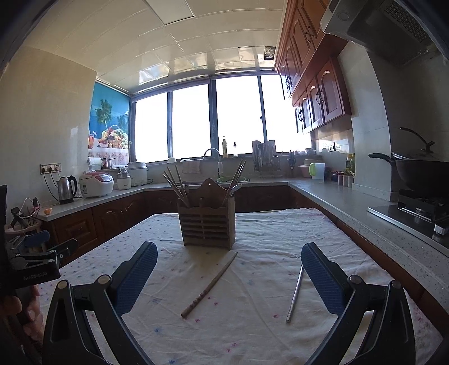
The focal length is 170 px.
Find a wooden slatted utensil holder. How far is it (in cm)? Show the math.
Pixel: (208, 223)
Opposite edges: (205, 180), (206, 246)
Span in pixels = sqrt((206 - 205)^2 + (246 - 180)^2) = 66 px
Physical span: about 19.0 cm
Depth = focal length * physical span / span in pixels = 170 * 19.0 / 66 = 48.9 cm
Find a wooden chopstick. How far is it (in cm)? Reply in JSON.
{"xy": [209, 287], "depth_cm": 28.7}
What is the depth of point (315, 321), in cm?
17.4
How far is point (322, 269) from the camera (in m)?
0.074
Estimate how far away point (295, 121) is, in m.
1.876
